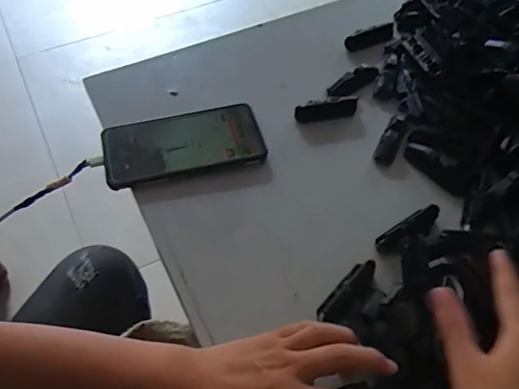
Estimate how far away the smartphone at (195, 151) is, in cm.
51.6
